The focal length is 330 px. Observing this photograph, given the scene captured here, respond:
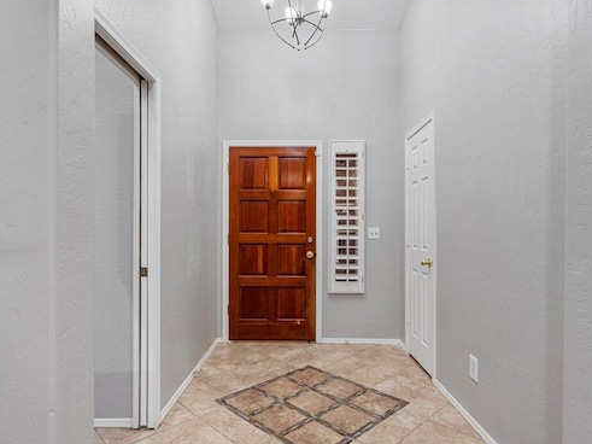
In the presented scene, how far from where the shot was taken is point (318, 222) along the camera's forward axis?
356 centimetres

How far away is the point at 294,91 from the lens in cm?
362

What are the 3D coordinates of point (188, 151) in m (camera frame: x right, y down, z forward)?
(-0.84, -0.55, 2.62)

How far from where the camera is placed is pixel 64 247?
812mm

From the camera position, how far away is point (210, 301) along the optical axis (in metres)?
3.24

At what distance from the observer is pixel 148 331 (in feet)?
6.42

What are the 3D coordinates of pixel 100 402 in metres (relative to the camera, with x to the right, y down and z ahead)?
(-1.16, 1.07, 1.95)

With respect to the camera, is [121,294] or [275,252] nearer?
[121,294]

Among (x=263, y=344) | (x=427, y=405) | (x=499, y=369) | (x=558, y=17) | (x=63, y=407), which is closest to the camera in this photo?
(x=63, y=407)

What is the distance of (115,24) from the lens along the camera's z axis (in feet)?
5.25

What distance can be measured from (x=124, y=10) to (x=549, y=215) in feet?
7.20

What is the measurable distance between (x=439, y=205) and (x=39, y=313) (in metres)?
2.42

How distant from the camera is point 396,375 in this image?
268 cm

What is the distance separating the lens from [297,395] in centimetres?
234

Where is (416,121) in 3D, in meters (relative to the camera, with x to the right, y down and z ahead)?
(1.09, -0.91, 3.02)

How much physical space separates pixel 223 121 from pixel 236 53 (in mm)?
750

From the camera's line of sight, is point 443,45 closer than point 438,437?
No

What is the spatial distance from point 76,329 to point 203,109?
2548 mm

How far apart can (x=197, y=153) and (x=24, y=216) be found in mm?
2147

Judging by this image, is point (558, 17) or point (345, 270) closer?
point (558, 17)

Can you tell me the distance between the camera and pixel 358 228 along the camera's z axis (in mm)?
3530

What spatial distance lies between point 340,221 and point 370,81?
1540 mm

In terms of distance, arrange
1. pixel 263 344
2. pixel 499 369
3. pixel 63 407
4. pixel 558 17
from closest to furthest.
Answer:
1. pixel 63 407
2. pixel 558 17
3. pixel 499 369
4. pixel 263 344
